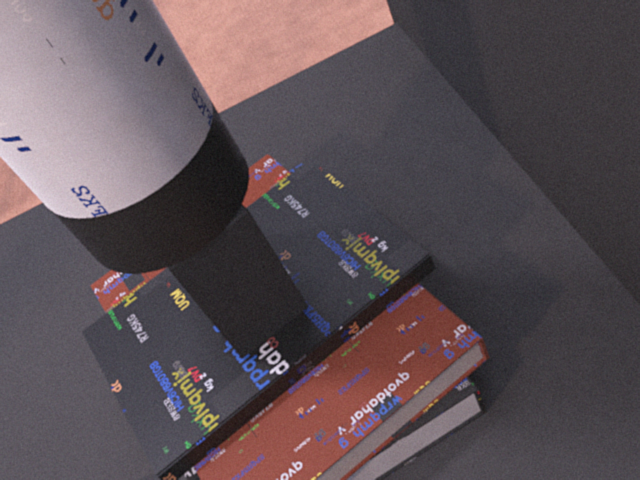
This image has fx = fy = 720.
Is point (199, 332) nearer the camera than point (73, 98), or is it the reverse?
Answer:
Point (73, 98)
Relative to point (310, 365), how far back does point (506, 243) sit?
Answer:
6.8 centimeters
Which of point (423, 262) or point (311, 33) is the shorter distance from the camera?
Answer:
Point (423, 262)
